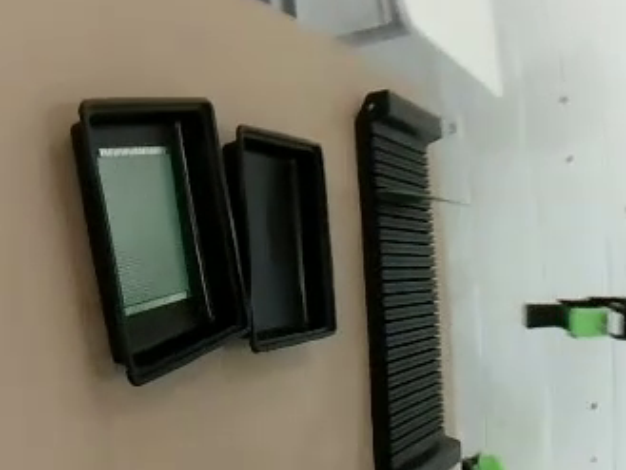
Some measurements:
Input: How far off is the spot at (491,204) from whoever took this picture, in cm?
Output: 194 centimeters.
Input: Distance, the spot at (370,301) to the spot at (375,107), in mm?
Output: 228 millimeters.
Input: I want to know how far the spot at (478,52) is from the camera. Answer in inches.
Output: 53 inches.
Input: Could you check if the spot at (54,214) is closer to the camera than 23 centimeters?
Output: No.
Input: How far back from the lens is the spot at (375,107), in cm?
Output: 80 centimeters.
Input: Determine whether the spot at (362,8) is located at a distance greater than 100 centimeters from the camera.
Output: Yes.
